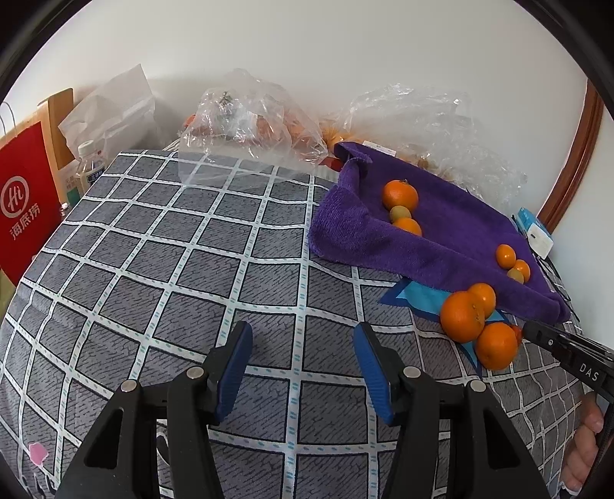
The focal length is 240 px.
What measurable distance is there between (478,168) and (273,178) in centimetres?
42.1

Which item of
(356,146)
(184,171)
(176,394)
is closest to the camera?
(176,394)

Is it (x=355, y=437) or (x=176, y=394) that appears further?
(x=355, y=437)

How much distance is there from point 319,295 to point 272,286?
1.21 inches

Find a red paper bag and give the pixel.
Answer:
(23, 204)

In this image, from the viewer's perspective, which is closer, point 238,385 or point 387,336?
point 238,385

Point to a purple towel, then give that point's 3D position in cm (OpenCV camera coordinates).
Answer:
(453, 230), at (19.8, -4.7, 26.3)

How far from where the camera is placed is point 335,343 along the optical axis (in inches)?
5.14

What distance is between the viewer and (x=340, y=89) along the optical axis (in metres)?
0.351

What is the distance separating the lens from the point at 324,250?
0.562ft

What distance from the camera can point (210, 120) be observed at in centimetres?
23.3

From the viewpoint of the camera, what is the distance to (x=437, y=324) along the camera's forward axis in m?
0.159

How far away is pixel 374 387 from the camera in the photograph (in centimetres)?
7.8

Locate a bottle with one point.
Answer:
(90, 165)

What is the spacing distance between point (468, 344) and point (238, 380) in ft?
0.574

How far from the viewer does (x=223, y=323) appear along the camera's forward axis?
0.416ft

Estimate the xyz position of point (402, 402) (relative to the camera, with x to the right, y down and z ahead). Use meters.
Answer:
(0.033, 0.045, 0.064)

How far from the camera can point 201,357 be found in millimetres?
110

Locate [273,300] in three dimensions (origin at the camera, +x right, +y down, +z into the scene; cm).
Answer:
(-1.8, 2.1, 14.3)

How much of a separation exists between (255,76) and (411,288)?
0.455 metres
